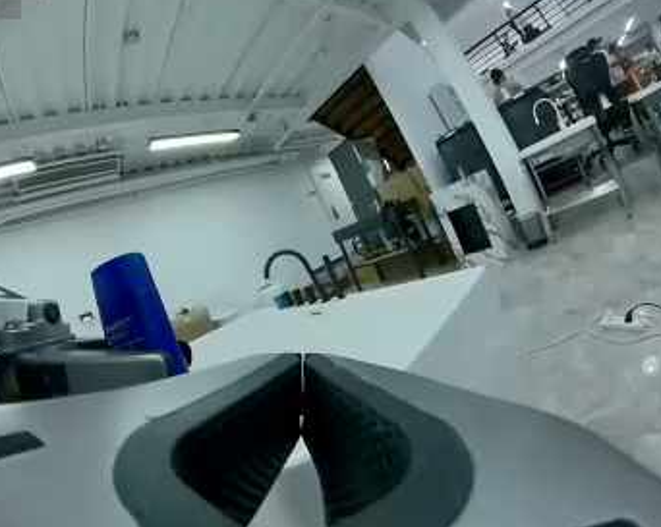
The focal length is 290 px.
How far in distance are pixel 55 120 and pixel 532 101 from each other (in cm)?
465.8

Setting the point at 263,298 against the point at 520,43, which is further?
the point at 520,43

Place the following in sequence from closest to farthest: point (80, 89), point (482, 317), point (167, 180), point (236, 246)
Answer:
point (482, 317), point (80, 89), point (167, 180), point (236, 246)

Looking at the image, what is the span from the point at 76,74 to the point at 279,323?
264.6cm

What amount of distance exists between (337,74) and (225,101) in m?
1.496

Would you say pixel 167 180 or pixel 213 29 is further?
pixel 167 180

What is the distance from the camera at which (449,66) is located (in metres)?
2.388

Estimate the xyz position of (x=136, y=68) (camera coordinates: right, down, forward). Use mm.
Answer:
(-1759, -1725, 1920)

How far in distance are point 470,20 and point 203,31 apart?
8.037m

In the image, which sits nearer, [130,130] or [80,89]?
[80,89]

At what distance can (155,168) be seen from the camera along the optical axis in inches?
153.56

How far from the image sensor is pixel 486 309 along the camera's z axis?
74.8 centimetres

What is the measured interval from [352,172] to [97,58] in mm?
3374

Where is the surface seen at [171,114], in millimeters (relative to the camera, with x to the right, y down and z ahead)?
(-1734, -1583, 2611)

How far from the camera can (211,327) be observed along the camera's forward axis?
3352 mm

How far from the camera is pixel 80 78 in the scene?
1.658m

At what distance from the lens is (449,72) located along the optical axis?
241.5 cm

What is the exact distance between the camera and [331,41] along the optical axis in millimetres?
2834

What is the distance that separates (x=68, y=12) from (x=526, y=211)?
4058 mm

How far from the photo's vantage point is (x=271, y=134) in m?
4.338

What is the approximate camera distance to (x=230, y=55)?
2.383 metres

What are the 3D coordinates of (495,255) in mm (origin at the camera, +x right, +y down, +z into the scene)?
(1457, -33, 2437)

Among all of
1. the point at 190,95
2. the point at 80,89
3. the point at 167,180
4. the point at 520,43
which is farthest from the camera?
the point at 520,43
